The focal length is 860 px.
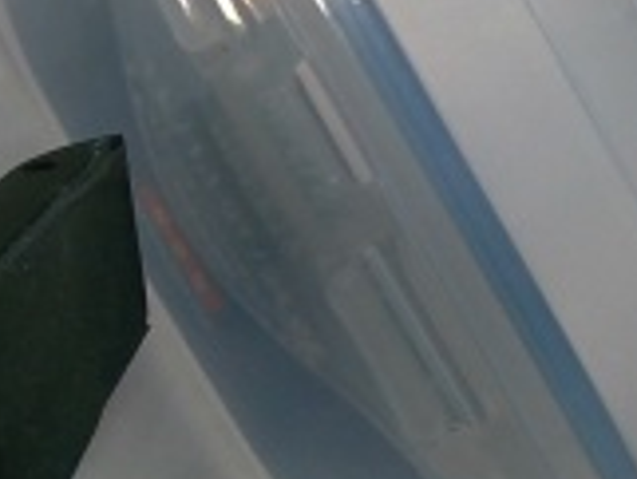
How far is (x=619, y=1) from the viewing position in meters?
0.103

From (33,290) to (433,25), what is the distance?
1.79 inches

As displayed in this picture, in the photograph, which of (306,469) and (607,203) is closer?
(607,203)

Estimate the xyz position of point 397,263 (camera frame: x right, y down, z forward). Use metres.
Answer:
(0.008, 0.002, 0.086)

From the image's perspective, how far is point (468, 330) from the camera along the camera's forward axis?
0.275 ft

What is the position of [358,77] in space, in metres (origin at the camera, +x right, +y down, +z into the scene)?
(0.004, -0.015, 0.080)

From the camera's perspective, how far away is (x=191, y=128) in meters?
0.096

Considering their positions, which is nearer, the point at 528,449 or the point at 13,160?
the point at 528,449

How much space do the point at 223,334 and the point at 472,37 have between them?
0.197 feet

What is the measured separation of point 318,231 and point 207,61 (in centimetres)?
2.1

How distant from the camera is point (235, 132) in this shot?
0.093 metres

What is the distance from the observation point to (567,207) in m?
0.090

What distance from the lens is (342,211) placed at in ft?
0.286

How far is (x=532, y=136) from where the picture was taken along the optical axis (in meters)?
0.090

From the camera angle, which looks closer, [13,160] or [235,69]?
[235,69]

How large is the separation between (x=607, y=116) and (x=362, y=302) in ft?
0.118

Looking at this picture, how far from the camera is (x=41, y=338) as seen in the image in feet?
0.260

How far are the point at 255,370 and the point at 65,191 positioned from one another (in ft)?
0.162

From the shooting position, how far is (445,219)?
0.263 ft

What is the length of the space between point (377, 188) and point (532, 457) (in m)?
0.031

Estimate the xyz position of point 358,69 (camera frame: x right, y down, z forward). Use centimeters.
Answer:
(0.4, -1.6, 7.9)
